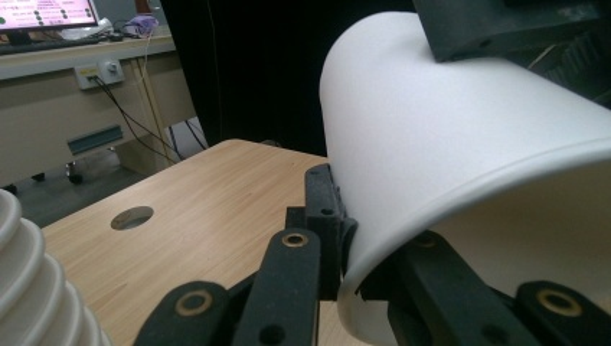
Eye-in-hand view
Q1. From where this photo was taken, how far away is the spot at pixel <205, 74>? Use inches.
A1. 53.6in

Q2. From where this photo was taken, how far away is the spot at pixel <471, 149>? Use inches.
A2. 2.4in

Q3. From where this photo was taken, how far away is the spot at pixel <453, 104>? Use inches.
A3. 2.8in

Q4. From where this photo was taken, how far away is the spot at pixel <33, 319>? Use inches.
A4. 3.5in

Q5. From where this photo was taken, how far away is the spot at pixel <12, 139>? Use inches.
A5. 43.7in

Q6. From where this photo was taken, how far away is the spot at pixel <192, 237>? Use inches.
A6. 13.6in

